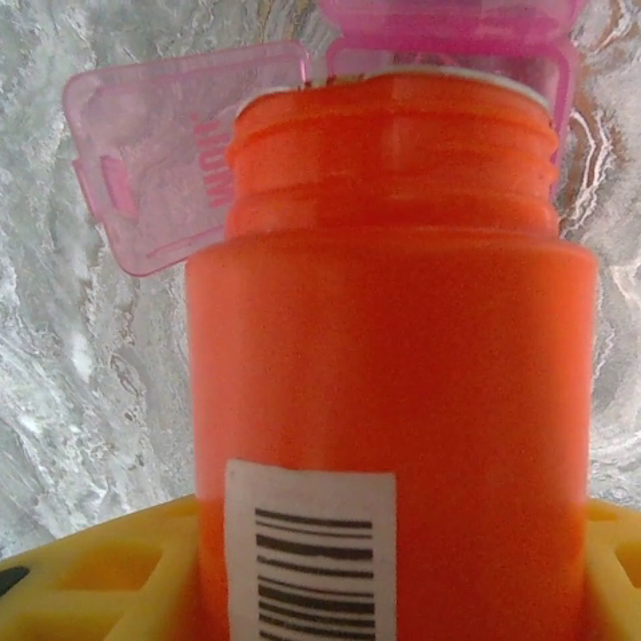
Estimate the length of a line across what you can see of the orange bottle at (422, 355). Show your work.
Actual size: about 5.1 cm
Opposite edges: (191, 355), (590, 355)
Apparent size = 590 - 191 = 399 px
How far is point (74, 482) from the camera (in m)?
0.323
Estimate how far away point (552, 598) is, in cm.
6.3
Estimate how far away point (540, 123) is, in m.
0.068
